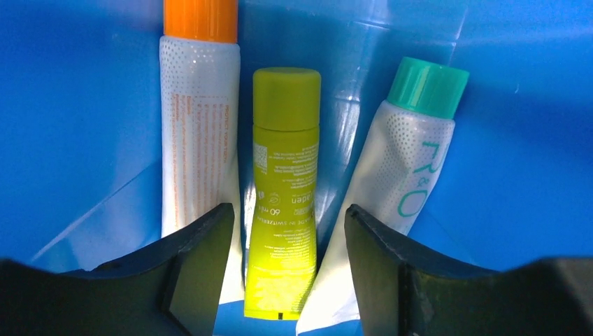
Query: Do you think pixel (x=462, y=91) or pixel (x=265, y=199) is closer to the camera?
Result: pixel (x=462, y=91)
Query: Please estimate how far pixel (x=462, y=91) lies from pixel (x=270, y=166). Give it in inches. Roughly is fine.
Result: 3
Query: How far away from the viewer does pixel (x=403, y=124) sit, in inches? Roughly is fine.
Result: 5
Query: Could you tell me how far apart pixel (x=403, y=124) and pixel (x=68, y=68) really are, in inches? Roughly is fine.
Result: 5
